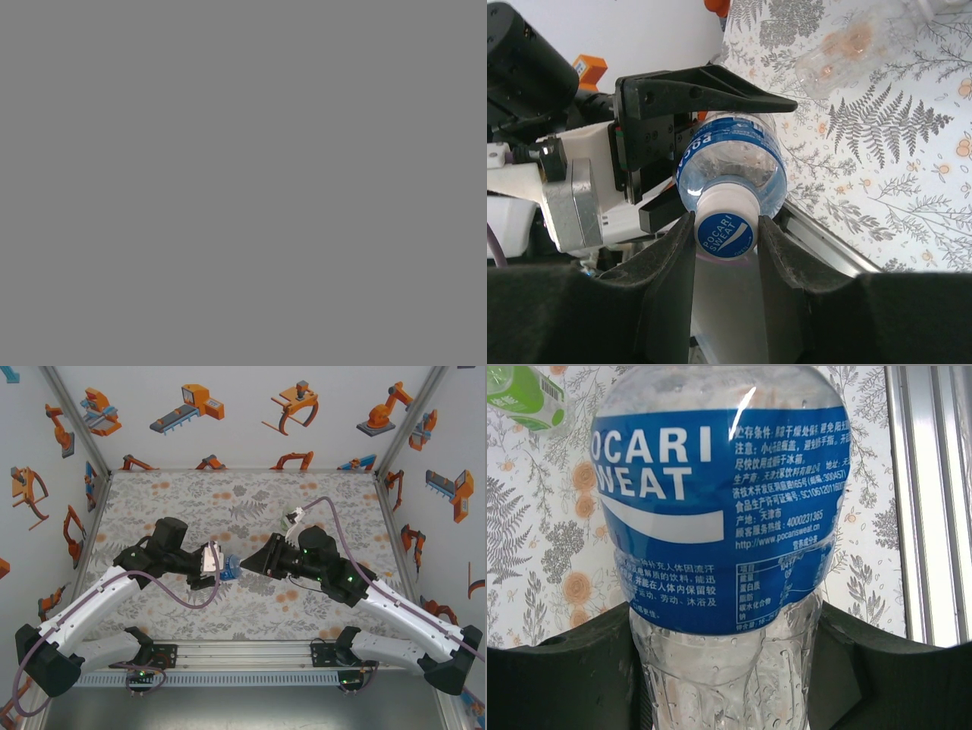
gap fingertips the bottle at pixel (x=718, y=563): 3 in
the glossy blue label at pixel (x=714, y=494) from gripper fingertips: 4 in
